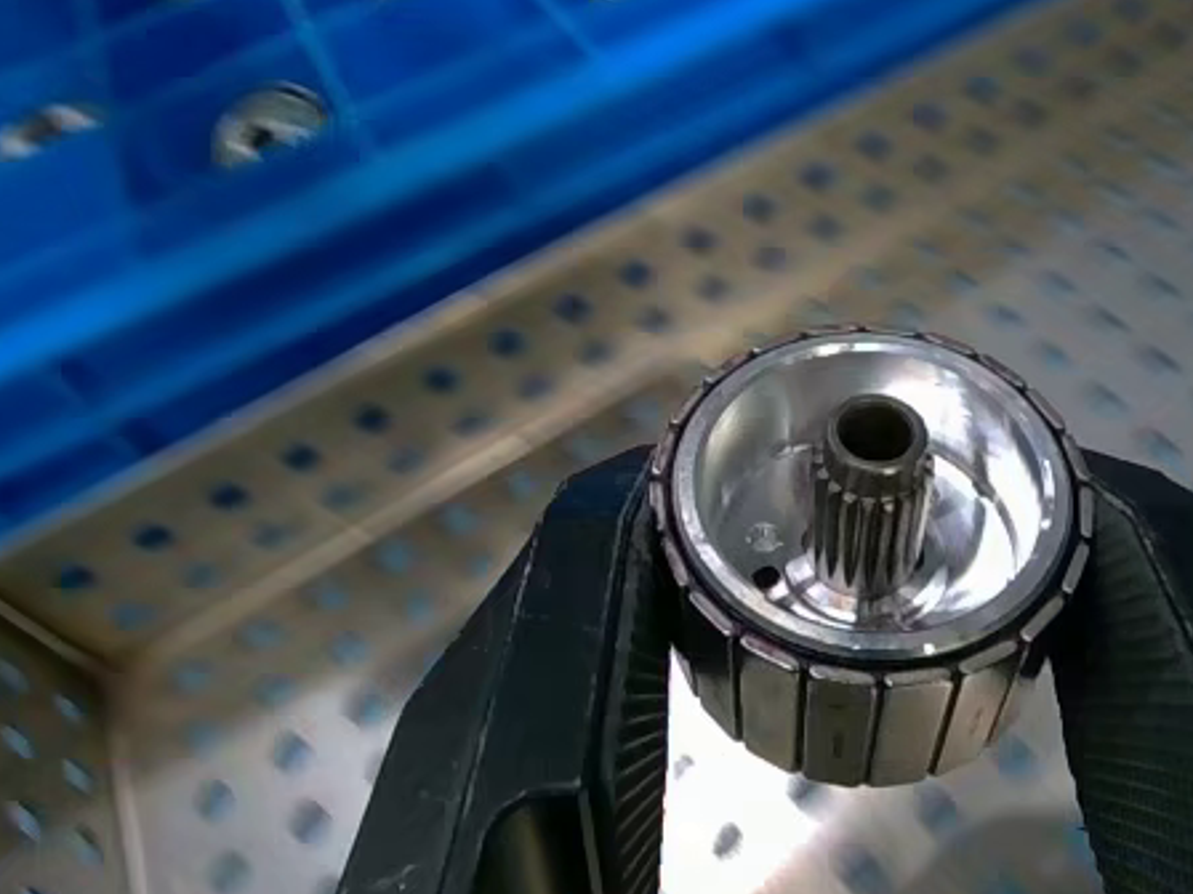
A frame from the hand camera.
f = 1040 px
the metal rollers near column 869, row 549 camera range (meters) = 0.080
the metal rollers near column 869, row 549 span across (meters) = 0.032
